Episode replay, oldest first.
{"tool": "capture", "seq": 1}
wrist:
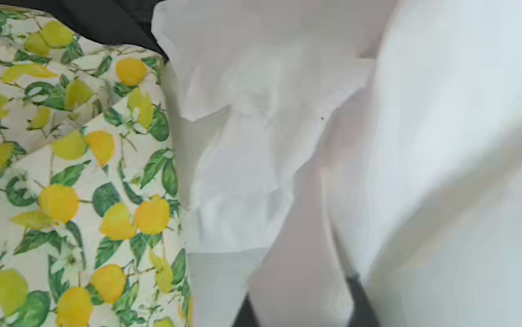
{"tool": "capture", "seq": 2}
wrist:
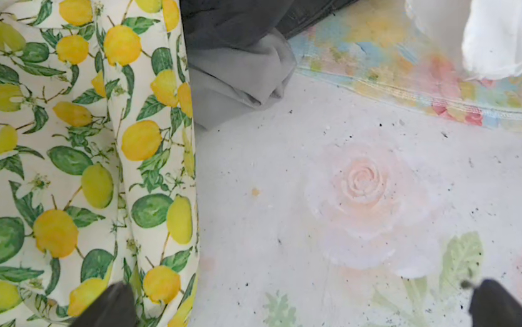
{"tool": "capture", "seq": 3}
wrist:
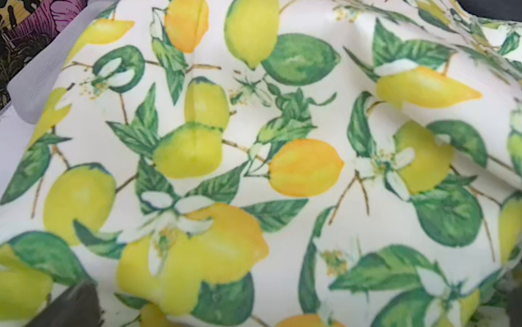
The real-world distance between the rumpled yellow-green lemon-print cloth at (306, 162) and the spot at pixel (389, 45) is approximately 41 mm.
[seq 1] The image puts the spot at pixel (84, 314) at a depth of 302 mm.
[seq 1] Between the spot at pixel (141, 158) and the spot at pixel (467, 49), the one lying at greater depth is the spot at pixel (141, 158).
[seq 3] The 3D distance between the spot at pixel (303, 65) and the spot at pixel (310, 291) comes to 59 mm.
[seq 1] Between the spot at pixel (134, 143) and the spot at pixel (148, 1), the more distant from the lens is the spot at pixel (148, 1).
